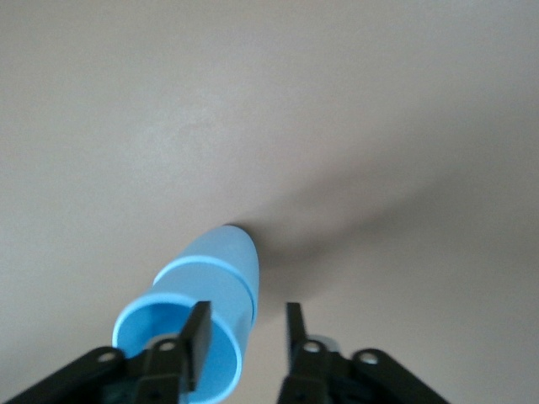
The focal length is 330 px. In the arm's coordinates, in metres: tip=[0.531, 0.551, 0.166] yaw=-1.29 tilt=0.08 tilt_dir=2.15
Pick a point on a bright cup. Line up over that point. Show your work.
Bright cup: pixel (216, 269)
Spot straight below the gripper: (271, 239)
Gap right in the image ≈ -0.029 m
Gap up in the image ≈ 0.009 m (measured parallel to the ground, though from here the point appears below the landing spot)
Image right, in the arm's axes = (cos(yaw), sin(yaw)) = (cos(-1.29), sin(-1.29)) = (0.277, -0.961)
Image up, in the arm's axes = (-sin(yaw), cos(yaw)) = (0.961, 0.277)
Move = gap right × image right + gap up × image up = -0.029 × (0.277, -0.961) + 0.009 × (0.961, 0.277) = (0.001, 0.030) m
New position = tip + move = (0.531, 0.551) + (0.001, 0.030) = (0.532, 0.581) m
Distance to move = √(0.001² + 0.030²) = 0.030 m
Lined up before the move (within 0.02 m)? 0.030 ≥ 0.02, so no
